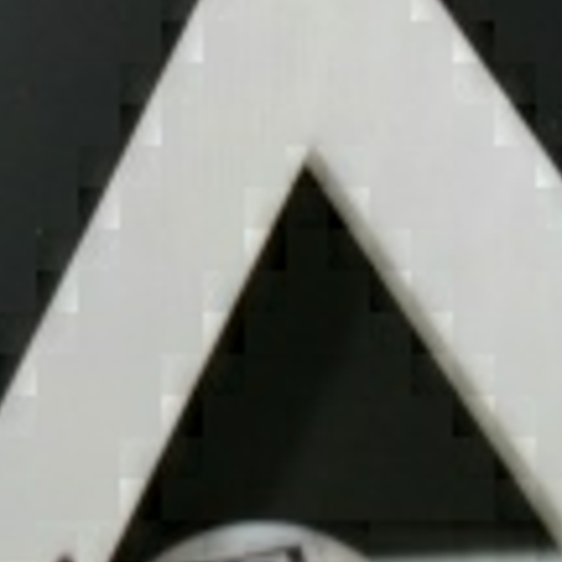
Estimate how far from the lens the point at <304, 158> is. 4.7in
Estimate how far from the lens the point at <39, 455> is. 4.7in
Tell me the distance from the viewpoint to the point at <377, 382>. 5.9in
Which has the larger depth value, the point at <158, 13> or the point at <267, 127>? The point at <158, 13>
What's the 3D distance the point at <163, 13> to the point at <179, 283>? 1.6in
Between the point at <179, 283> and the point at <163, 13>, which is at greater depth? The point at <163, 13>
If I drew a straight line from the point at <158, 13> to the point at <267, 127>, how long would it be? 1.5in
